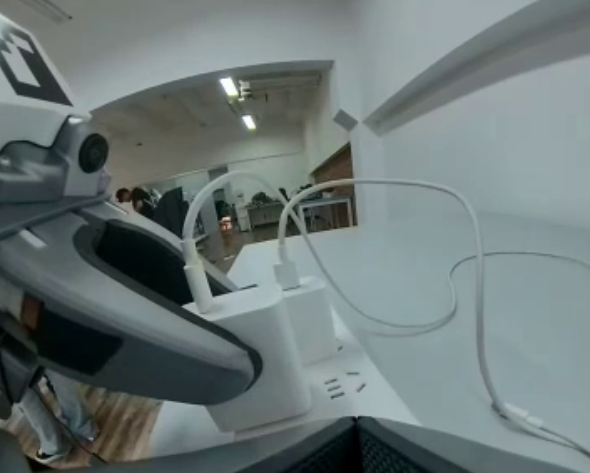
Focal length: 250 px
Of pixel (228,188) and pixel (515,142), the camera is closer to pixel (515,142).
Taking pixel (413,370) as the reference, pixel (401,169) is farther away by 183.4 cm.
Seen from the camera, pixel (554,437) lies at a depth of 5.8 cm.
Pixel (512,370) is at a depth of 12.0 cm.
In camera coordinates, pixel (396,386) has a depth of 14.3 cm.
